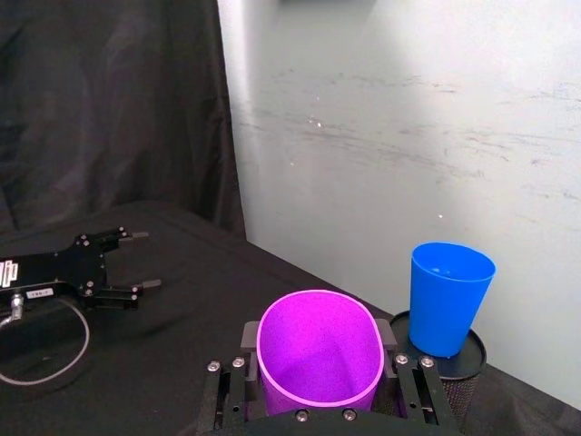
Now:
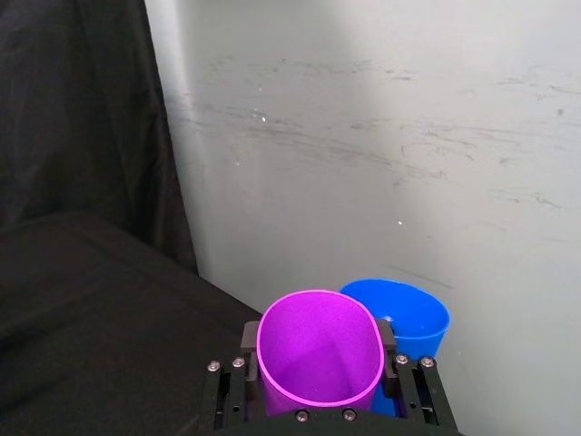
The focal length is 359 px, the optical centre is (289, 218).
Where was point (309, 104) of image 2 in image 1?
[362, 111]
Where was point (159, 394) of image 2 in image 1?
hidden
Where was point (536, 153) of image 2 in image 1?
[564, 155]
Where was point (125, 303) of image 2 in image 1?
[215, 270]
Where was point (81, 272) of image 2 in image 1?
[173, 246]
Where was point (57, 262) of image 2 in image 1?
[151, 237]
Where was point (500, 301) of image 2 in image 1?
[530, 285]
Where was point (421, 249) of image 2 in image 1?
[459, 239]
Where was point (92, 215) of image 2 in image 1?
[169, 203]
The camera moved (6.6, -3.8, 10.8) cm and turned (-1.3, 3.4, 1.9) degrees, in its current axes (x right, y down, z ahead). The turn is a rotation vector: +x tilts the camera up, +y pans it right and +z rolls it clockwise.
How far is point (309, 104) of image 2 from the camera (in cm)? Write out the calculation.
In image 1: (362, 111)
Lens distortion: small
With the camera's turn undone = (362, 111) rotated by (1.3, -3.4, -1.9) degrees = (337, 101)
Parallax in x = 337 - 309 = 28 px
Pixels from centre = 337 - 289 = 48 px
Depth = (focal length * move right - pixels from centre * move ahead) / parallax = (359 * 6.6 - 48 * 10.8) / 28 = (2369.4 - 518.4) / 28 = 1851 / 28 = 66.1 cm
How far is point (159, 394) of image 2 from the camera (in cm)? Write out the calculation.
In image 1: hidden, so can't triangulate
Depth by eye ≈ 35.5 cm
